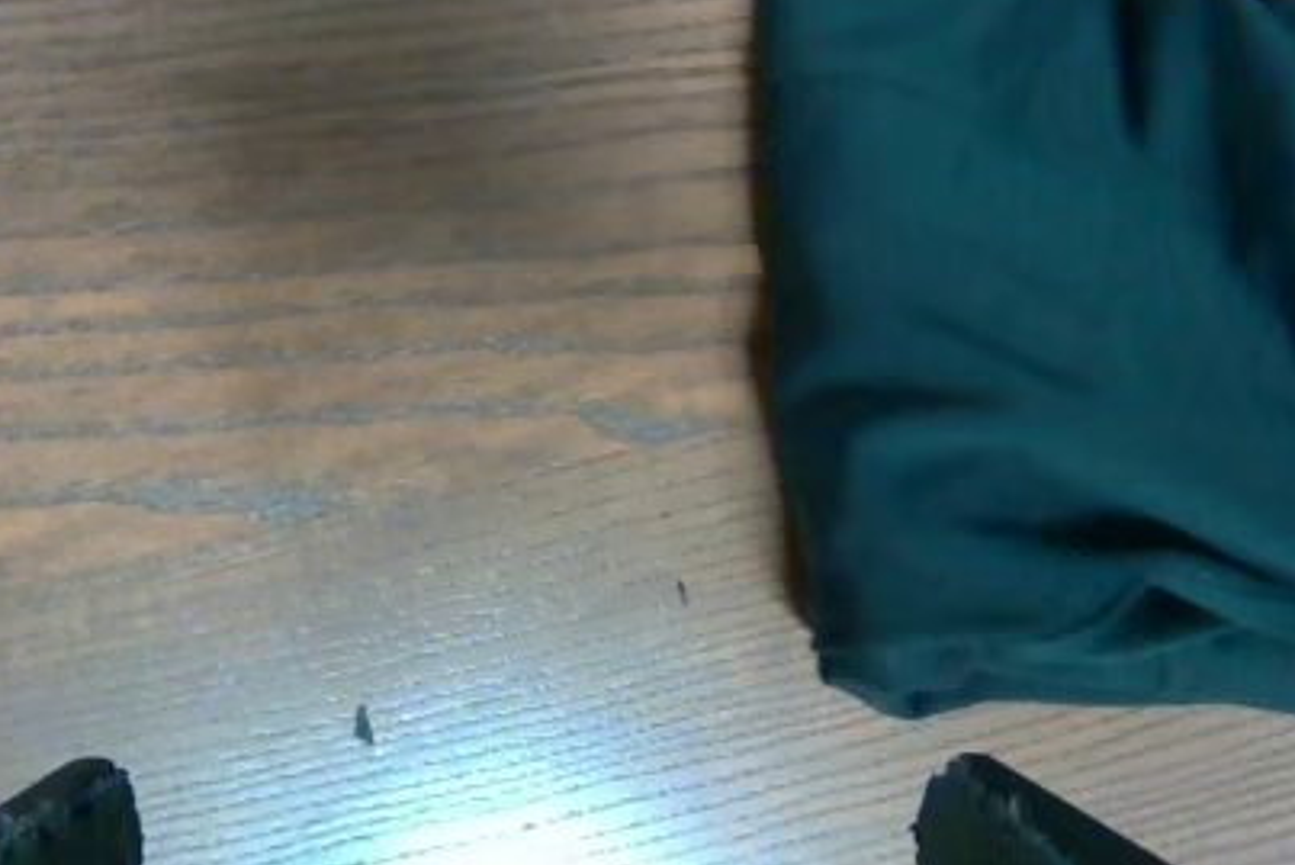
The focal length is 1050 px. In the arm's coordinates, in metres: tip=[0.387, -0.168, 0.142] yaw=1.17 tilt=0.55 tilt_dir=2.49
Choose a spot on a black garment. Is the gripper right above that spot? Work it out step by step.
Black garment: at (1123, 477)
Going straight down, the gripper lands at: (433, 633)
Gap right in the picture: about 0.163 m
Gap up in the picture: about 0.039 m
Picture right, in the arm's axes = (cos(yaw), sin(yaw)) = (cos(1.17), sin(1.17)) = (0.390, 0.921)
Picture up, in the arm's axes = (-sin(yaw), cos(yaw)) = (-0.921, 0.390)
Move = gap right * picture right + gap up * picture up = 0.163 * (0.390, 0.921) + 0.039 * (-0.921, 0.390) = (0.028, 0.165) m
Target = tip + move = (0.387, -0.168) + (0.028, 0.165) = (0.415, -0.003) m
Distance to move = sqrt(0.028^2 + 0.165^2) = 0.167 m
Lined up (within 0.02 m)? 0.167 >= 0.02, so no
